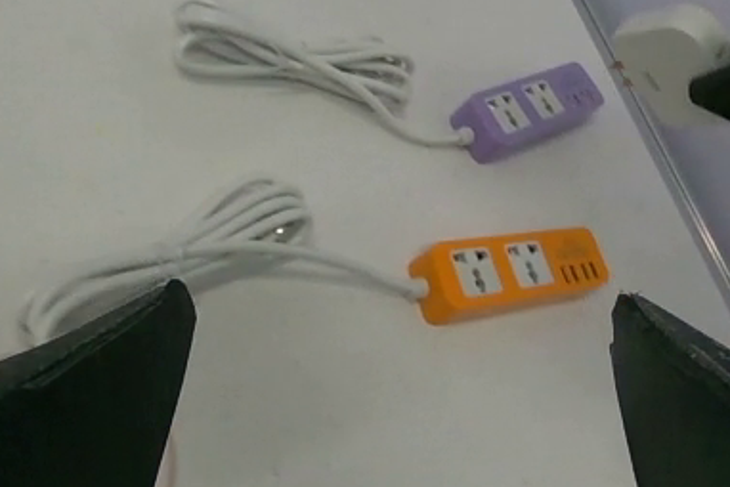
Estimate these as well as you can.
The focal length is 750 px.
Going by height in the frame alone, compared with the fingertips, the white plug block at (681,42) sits higher.
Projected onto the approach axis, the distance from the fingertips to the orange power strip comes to 21.3 centimetres.
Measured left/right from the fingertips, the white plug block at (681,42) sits 11.8 centimetres to the right.
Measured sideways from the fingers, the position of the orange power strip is 4.1 centimetres to the right.
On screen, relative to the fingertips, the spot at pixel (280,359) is lower.
